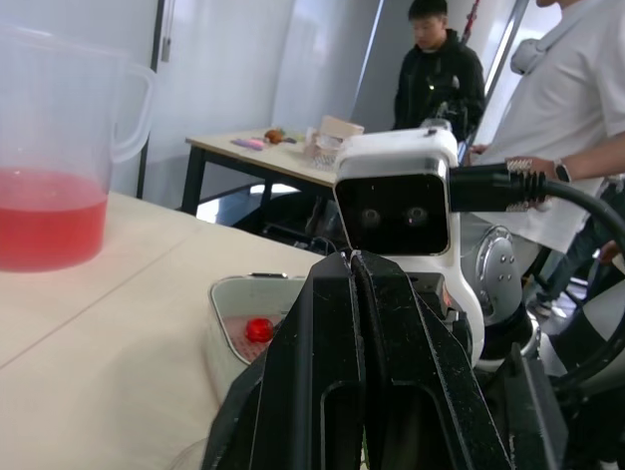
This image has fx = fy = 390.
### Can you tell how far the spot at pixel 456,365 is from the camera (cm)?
6.1 centimetres

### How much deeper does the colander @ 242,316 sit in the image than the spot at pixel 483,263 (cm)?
18.5 centimetres

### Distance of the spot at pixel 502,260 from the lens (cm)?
24.2 centimetres

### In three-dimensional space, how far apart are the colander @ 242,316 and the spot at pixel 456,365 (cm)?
38.1 centimetres

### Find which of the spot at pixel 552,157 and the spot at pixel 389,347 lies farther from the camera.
the spot at pixel 552,157

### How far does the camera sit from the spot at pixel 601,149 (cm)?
85.5 centimetres

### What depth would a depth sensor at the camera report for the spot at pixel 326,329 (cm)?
6.4 centimetres

